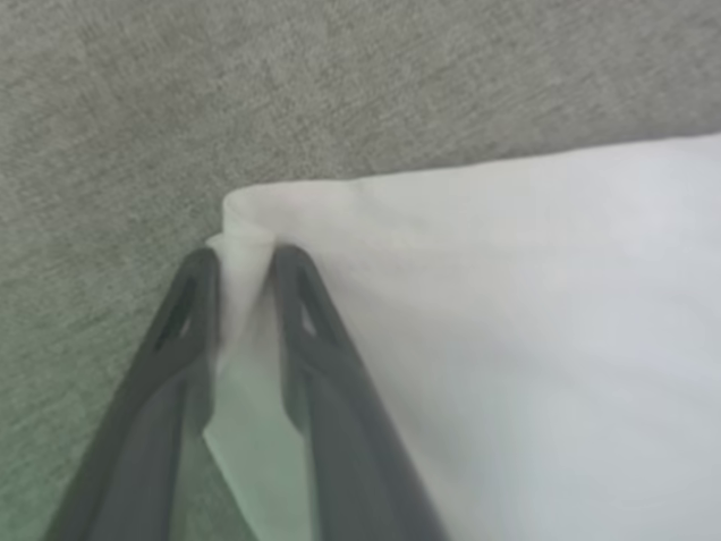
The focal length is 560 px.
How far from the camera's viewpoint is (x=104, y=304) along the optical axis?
0.278 feet

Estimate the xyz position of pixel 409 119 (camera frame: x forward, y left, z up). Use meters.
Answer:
(0.092, -0.008, 0.025)

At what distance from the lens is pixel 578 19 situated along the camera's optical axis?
96 millimetres

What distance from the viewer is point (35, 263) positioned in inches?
3.23

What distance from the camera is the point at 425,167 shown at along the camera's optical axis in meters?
0.095

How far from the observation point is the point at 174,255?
86mm

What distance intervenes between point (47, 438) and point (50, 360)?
1.3cm

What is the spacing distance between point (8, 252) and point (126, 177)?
0.88 inches

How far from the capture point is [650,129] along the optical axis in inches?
3.97

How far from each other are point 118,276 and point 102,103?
0.091 feet

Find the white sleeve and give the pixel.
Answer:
(570, 310)

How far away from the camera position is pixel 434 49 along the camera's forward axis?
3.60 inches

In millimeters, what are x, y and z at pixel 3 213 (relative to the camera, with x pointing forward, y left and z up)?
(80, 56, 9)

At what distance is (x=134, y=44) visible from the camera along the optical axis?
0.082m
